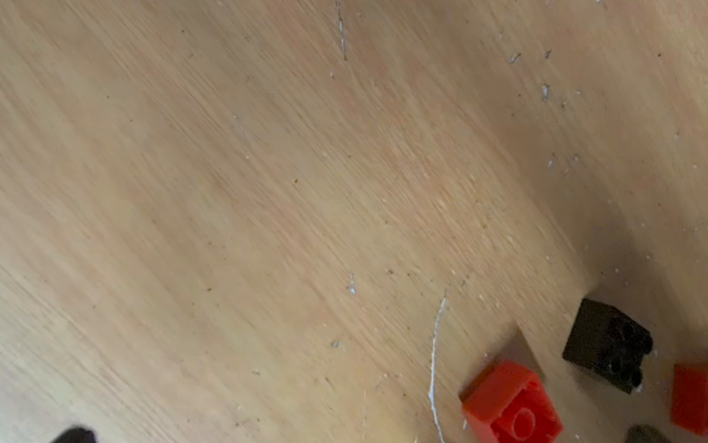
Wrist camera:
Q: I'm trying to figure out if point (658, 33) or point (138, 143) is closer to the camera. Which?
A: Point (138, 143)
Q: I'm trying to figure out if point (273, 19) or point (532, 98) is closer to the camera. Which?
A: Point (273, 19)
Q: I'm trying to figure out if point (510, 153) or point (212, 292) is closer to the camera. Which?
A: Point (212, 292)
Q: Give me the range from the camera to point (216, 351). Roughly is fine.
A: 21 centimetres
Q: Please compute the straight-line distance between point (138, 143) and point (273, 19). Roughly is fine.
A: 7 centimetres
